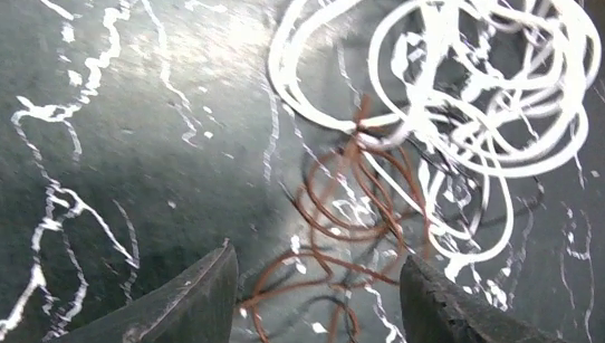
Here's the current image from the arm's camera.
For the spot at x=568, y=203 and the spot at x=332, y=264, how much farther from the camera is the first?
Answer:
about 40 millimetres
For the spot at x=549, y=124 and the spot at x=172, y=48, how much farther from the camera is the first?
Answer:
about 58 millimetres
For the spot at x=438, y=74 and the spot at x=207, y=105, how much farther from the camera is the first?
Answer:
about 30 millimetres
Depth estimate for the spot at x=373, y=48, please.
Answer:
about 205 millimetres
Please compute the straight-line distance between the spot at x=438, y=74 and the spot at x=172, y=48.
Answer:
about 113 millimetres
